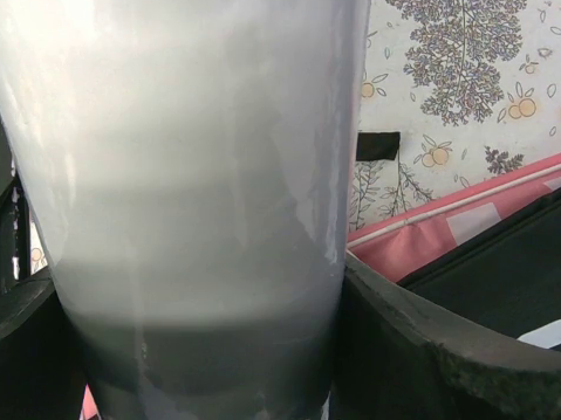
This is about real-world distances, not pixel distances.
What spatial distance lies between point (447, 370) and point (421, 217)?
0.804ft

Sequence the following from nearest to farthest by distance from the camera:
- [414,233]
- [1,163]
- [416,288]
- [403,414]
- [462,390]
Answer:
1. [462,390]
2. [403,414]
3. [416,288]
4. [414,233]
5. [1,163]

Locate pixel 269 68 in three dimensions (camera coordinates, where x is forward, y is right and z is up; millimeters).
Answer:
(65, -1, 18)

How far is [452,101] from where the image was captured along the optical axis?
32.9 centimetres

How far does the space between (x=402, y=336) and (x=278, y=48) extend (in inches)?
2.04

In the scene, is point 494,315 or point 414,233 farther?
point 414,233

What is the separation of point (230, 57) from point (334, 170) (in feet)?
0.10

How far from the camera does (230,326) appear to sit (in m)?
0.09

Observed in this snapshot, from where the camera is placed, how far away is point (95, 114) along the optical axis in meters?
0.06

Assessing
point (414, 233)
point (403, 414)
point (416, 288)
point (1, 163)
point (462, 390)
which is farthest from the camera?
point (1, 163)

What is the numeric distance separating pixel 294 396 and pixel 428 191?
23.8 centimetres

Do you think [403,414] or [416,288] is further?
[416,288]

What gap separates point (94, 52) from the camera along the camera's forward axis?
5.8cm

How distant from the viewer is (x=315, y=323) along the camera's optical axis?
0.10 meters

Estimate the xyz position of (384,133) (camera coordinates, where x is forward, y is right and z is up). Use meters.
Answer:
(0.326, 0.064, 0.048)

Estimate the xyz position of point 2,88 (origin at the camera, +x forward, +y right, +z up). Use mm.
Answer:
(67, -40, 17)

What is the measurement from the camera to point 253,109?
6.7 centimetres

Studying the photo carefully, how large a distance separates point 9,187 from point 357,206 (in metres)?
0.23

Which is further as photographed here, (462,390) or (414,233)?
(414,233)

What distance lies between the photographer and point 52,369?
0.10m

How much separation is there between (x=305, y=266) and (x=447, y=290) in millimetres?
205

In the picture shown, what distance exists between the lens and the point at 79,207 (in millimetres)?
72

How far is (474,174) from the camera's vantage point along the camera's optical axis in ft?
1.06
